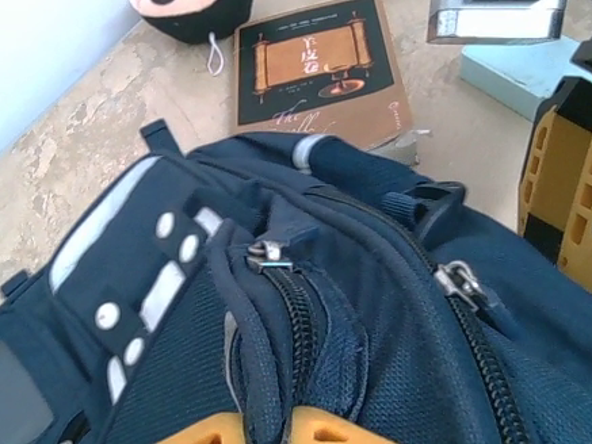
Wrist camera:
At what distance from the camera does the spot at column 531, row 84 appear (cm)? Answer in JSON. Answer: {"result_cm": 41.1}
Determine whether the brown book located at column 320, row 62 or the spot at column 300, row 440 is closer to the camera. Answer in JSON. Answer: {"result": "spot at column 300, row 440"}
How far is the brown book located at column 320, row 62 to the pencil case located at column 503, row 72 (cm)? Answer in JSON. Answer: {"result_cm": 15.3}
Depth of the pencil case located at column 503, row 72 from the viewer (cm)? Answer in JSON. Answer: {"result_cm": 42.4}
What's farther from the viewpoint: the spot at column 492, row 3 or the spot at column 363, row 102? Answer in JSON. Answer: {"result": "spot at column 363, row 102"}
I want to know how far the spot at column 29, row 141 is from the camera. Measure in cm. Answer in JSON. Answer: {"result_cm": 52.8}
